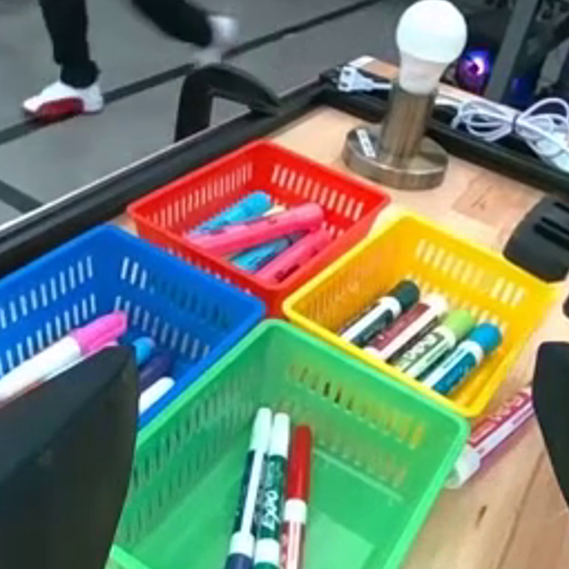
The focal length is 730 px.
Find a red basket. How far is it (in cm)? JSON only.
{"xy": [262, 168], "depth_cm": 54.9}
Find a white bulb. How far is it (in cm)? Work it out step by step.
Location: (431, 34)
Opposite edges: (398, 45), (465, 45)
Span in pixels = 465 - 398 = 67 px
Real span ≈ 5.7 cm
Distance = focal length · real span / span in pixels = 730 · 5.7 / 67 = 62.1 cm
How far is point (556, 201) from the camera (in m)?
0.384
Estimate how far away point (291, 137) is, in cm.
69.7
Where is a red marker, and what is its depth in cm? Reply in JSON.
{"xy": [302, 451], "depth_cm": 36.4}
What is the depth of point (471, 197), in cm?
65.8
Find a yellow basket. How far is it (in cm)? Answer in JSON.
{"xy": [411, 251], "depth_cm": 49.7}
